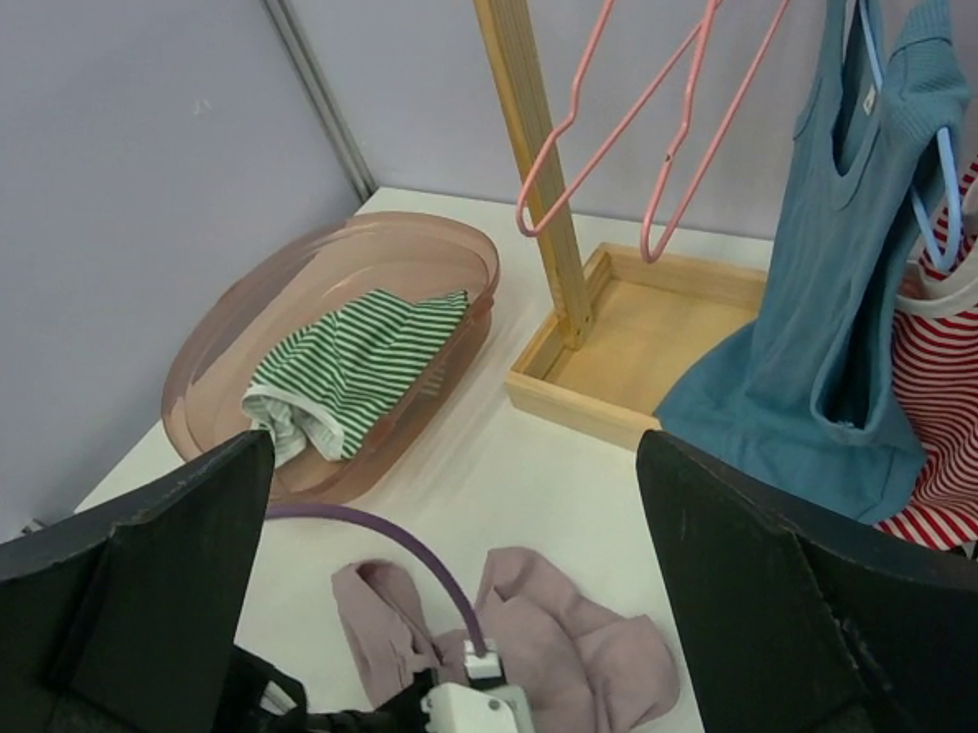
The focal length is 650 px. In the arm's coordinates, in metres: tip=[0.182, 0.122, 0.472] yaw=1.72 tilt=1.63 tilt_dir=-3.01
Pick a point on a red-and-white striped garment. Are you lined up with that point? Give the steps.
Red-and-white striped garment: at (939, 307)
Spot straight below the gripper: below the picture
Gap right in the picture ≈ 0.202 m
Gap up in the picture ≈ 0.149 m
Picture right, in the arm's axes = (cos(yaw), sin(yaw)) = (cos(1.72), sin(1.72)) = (-0.149, 0.989)
Picture up, in the arm's axes = (-sin(yaw), cos(yaw)) = (-0.989, -0.149)
Move = gap right · picture right + gap up · picture up = 0.202 · (-0.149, 0.989) + 0.149 · (-0.989, -0.149) = (-0.177, 0.178) m
Target = tip + move = (0.182, 0.122) + (-0.177, 0.178) = (0.005, 0.300) m
Length of the move = √((-0.177)² + 0.178²) = 0.251 m
Lined up (within 0.02 m)? 0.251 ≥ 0.02, so no
